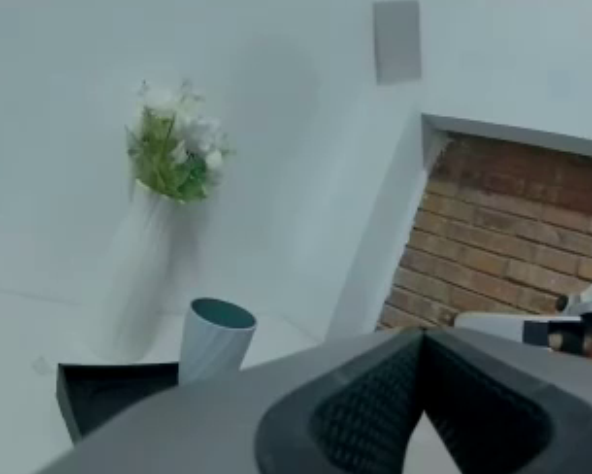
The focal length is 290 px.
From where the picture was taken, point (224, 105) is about 53 cm away.
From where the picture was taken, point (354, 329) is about 79 cm away.
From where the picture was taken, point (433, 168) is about 79 cm away.
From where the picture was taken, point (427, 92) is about 68 cm away.
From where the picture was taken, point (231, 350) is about 32 cm away.
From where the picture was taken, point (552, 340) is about 15 cm away.
